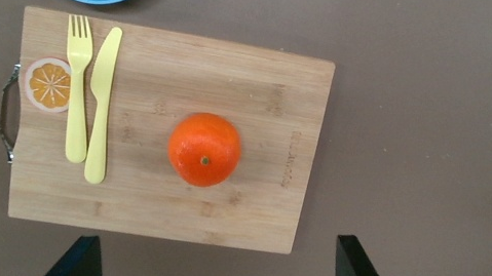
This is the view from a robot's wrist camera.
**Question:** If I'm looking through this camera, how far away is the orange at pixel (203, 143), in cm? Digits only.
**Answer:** 38.7

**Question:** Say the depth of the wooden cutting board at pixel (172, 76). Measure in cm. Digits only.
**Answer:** 42.6

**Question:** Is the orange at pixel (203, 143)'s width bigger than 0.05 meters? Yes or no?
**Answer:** Yes.

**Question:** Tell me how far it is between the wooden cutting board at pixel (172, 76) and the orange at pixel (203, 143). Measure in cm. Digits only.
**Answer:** 8.6

